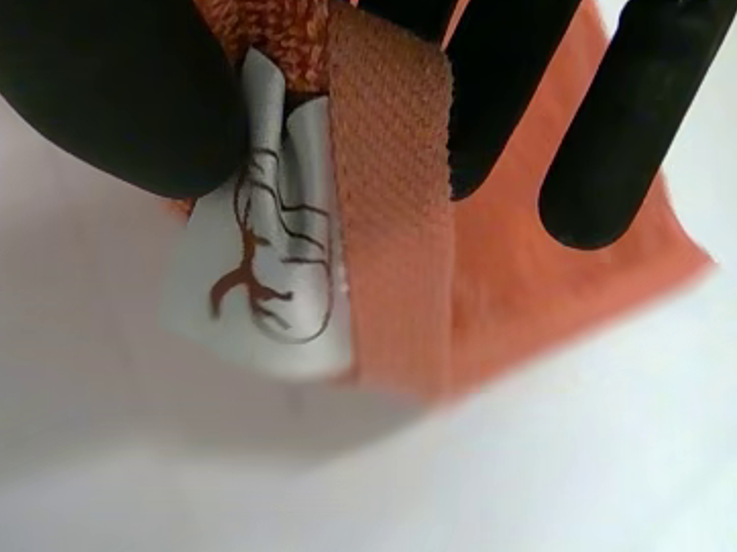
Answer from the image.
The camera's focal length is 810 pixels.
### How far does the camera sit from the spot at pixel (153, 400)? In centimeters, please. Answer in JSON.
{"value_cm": 19.3}

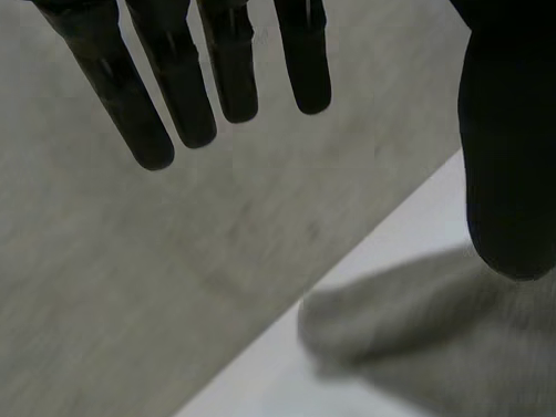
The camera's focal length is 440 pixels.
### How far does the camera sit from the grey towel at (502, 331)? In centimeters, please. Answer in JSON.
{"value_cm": 30.6}

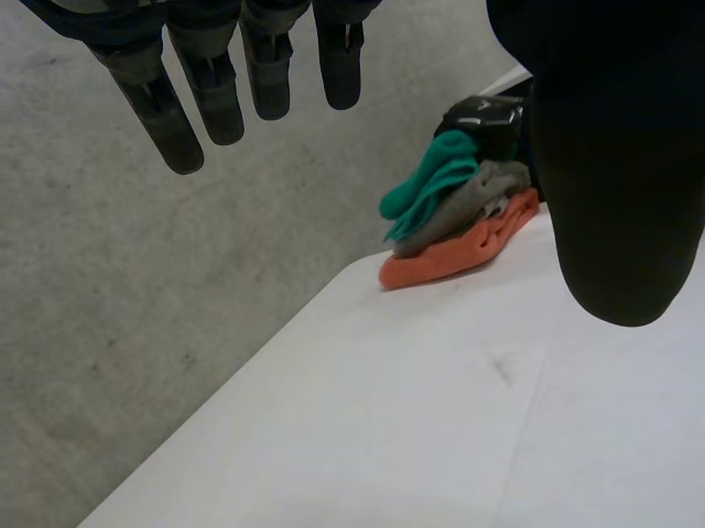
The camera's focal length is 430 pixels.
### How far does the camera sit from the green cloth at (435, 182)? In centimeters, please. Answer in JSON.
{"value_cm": 62.2}

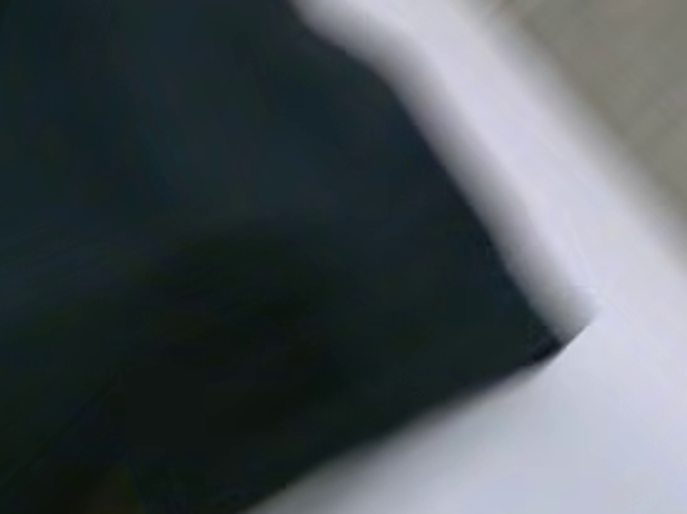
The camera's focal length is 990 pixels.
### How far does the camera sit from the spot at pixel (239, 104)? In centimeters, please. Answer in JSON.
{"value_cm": 42.7}

